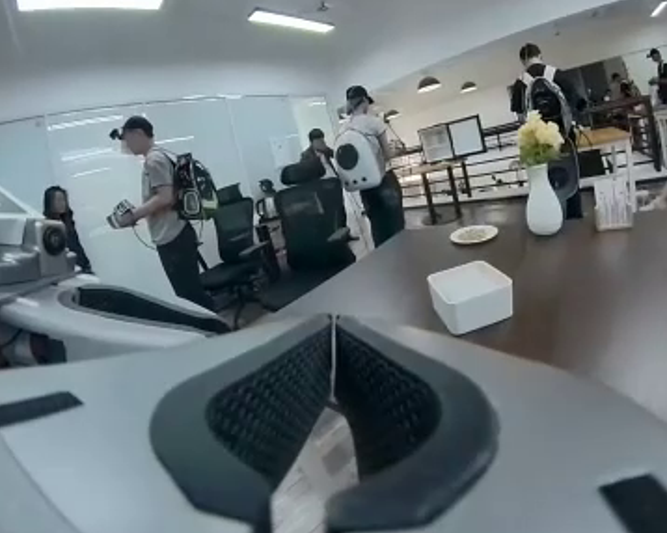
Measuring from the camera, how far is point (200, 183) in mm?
1574

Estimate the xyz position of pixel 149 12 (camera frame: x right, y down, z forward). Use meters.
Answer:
(-2.289, -2.815, 2.073)

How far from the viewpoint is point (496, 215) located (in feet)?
9.946

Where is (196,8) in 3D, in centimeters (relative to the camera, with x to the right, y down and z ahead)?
(-180.2, -306.0, 231.5)

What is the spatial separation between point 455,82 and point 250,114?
11.492 ft

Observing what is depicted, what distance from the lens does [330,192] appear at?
70.97 inches

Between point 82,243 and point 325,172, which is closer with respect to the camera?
point 325,172

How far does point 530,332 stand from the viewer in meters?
0.421

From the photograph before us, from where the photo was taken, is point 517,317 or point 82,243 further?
point 82,243

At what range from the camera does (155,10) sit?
2.074m

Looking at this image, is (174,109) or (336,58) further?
(336,58)

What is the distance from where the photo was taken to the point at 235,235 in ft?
8.135

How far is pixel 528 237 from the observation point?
723 millimetres

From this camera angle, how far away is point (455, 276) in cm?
57.5

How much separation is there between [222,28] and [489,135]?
13.793 feet

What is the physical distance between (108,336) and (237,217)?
252.6cm

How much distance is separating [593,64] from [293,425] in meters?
5.209
